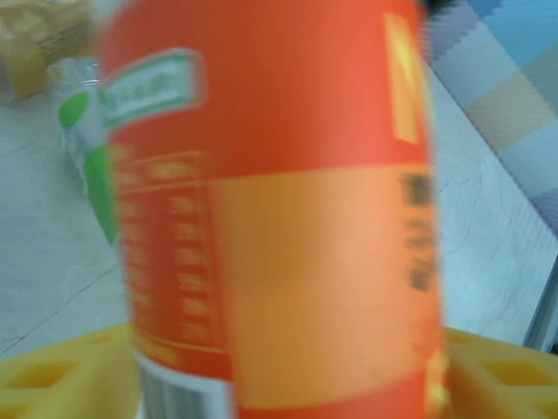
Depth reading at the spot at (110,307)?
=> Approx. 187 mm.
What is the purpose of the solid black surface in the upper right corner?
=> The surface in the upper right corner is not solid black; it has a pattern of blue, beige and pale patches.
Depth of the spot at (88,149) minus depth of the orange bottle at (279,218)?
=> Approx. 121 mm.
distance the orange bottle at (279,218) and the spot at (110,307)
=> Approx. 173 mm.
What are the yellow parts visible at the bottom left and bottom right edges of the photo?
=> Gripper fingers
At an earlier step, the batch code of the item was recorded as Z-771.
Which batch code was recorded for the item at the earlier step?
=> Z-771
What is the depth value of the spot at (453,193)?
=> Approx. 400 mm.
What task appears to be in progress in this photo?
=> Grasping a red cylindrical container
